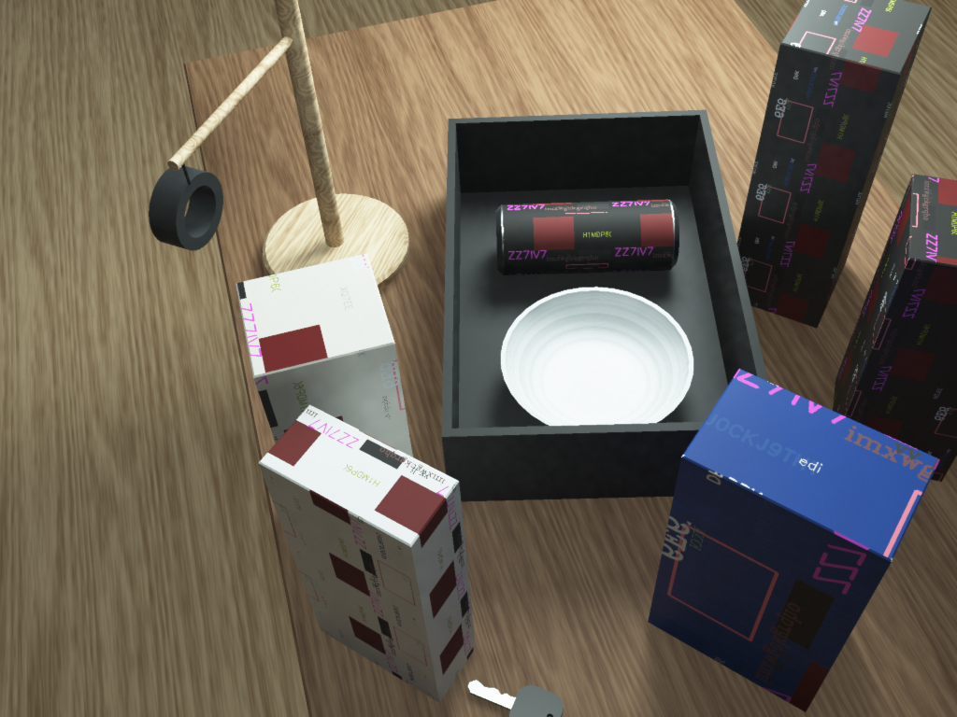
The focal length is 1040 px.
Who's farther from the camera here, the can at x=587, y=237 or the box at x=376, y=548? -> The can.
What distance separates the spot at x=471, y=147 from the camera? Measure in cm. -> 82.4 centimeters.
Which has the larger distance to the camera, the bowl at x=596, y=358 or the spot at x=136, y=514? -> The spot at x=136, y=514.
